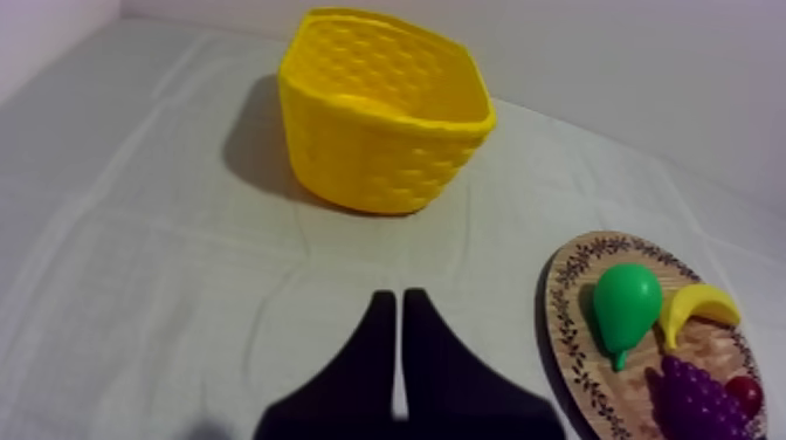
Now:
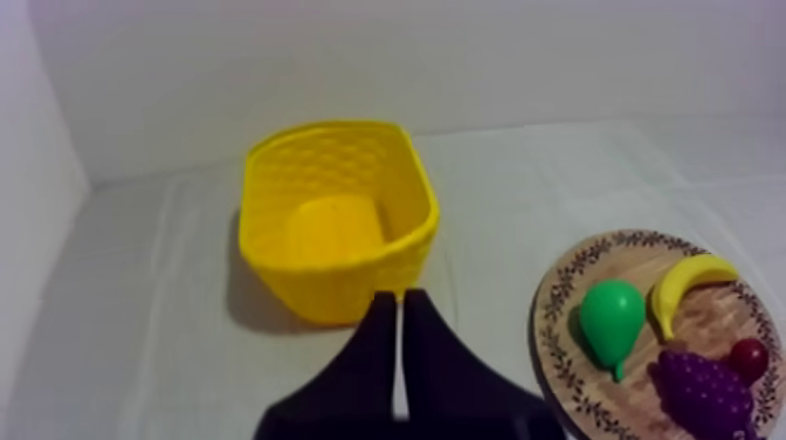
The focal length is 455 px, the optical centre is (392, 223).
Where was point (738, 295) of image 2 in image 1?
[734, 342]
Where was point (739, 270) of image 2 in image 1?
[741, 319]
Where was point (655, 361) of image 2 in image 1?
[654, 366]
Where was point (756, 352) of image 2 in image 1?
[752, 392]
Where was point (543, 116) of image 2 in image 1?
[584, 122]
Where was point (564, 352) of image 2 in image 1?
[571, 321]
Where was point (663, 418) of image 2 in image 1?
[653, 425]
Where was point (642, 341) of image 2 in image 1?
[645, 343]
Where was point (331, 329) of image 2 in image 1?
[330, 208]
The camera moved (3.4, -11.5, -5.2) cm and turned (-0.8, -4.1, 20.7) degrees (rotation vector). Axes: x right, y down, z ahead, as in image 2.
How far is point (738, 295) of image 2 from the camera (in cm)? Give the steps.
Same point in image 1: (734, 342)
Lens distortion: too large to triangulate
Depth ~ 44.5 cm
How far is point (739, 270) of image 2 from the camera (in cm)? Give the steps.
Same point in image 1: (741, 319)
Lens distortion: too large to triangulate
Depth ~ 48.1 cm
